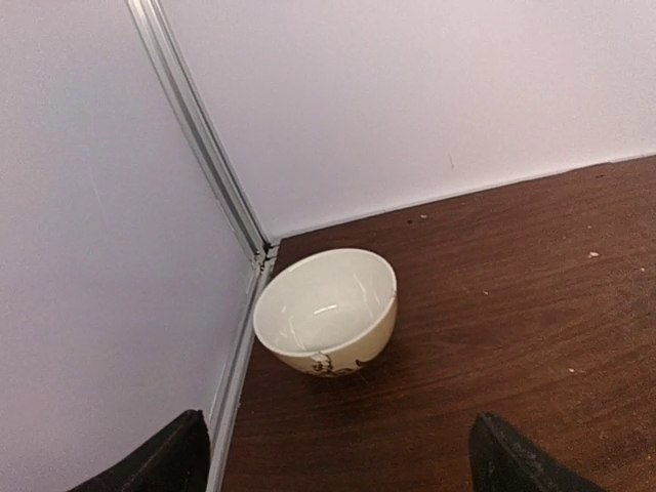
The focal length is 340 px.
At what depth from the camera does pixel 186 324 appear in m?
0.336

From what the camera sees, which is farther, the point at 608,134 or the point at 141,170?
the point at 608,134

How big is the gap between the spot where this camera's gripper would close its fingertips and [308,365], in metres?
0.143

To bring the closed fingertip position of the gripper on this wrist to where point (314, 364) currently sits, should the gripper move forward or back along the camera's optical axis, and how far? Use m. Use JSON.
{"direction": "forward", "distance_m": 0.137}

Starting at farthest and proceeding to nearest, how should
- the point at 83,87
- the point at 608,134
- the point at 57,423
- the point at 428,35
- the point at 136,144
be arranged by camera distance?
the point at 608,134 > the point at 428,35 > the point at 136,144 > the point at 83,87 > the point at 57,423

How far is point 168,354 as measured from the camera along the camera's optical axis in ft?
0.973

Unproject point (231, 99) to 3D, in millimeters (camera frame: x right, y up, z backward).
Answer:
(-142, 209, -414)

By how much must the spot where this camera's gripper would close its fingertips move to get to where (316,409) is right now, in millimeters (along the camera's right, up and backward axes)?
(-18, -70, -165)

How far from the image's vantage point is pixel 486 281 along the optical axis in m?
0.309

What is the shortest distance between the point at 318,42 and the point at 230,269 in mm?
319

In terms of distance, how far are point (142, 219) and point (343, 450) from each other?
0.921 feet

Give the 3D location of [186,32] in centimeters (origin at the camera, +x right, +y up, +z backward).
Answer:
(-20.0, 29.6, -36.0)

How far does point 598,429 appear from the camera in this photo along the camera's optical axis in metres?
0.165

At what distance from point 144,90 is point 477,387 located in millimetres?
459

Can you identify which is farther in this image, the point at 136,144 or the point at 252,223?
the point at 252,223

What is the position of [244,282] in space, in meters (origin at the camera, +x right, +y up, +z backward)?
(-0.133, -0.037, -0.481)

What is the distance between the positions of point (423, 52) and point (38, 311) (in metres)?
0.472

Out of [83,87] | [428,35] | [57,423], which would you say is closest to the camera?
[57,423]

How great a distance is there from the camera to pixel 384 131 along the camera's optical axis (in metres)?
0.433

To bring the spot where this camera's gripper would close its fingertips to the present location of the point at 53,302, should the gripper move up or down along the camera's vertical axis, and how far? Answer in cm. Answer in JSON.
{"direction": "up", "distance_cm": 2.0}

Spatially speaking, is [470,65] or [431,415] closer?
[431,415]

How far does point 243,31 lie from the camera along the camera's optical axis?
36.3 centimetres

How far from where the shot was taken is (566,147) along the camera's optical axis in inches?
16.38

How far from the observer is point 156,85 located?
0.362 m

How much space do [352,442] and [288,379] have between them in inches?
3.47

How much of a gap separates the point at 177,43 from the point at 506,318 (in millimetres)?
501

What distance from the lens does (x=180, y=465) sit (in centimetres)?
7.4
